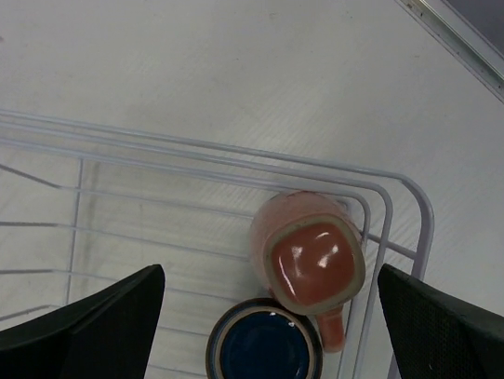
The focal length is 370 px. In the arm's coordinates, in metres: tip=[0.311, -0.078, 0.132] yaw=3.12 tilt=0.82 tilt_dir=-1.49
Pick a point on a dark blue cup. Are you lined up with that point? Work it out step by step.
Dark blue cup: at (265, 349)
Where the gripper would land if lowered vertically: (271, 261)
Error right in the image ≈ -0.005 m
Error up in the image ≈ -0.047 m
Image right, in the arm's axes = (cos(yaw), sin(yaw)) = (cos(3.12), sin(3.12)) = (-1.000, 0.022)
Image up, in the arm's axes = (-sin(yaw), cos(yaw)) = (-0.022, -1.000)
Move = error right · image right + error up · image up = -0.005 · (-1.000, 0.022) + (-0.047) · (-0.022, -1.000) = (0.006, 0.047) m
Goal = tip + move = (0.311, -0.078) + (0.006, 0.047) = (0.317, -0.031) m
Length of the move = √(0.006² + 0.047²) = 0.047 m
Lined up (within 0.02 m)? 0.047 ≥ 0.02, so no
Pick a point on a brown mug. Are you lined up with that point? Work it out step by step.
Brown mug: at (308, 261)
Where the gripper would land if lowered vertically: (271, 261)
Error right in the image ≈ 0.016 m
Error up in the image ≈ 0.000 m
Image right, in the arm's axes = (cos(yaw), sin(yaw)) = (cos(3.12), sin(3.12)) = (-1.000, 0.022)
Image up, in the arm's axes = (-sin(yaw), cos(yaw)) = (-0.022, -1.000)
Move = error right · image right + error up · image up = 0.016 · (-1.000, 0.022) + 0.000 · (-0.022, -1.000) = (-0.016, 0.000) m
Goal = tip + move = (0.311, -0.078) + (-0.016, 0.000) = (0.295, -0.078) m
Length of the move = √((-0.016)² + 0.000²) = 0.016 m
Lined up (within 0.02 m)? 0.016 < 0.02, so yes
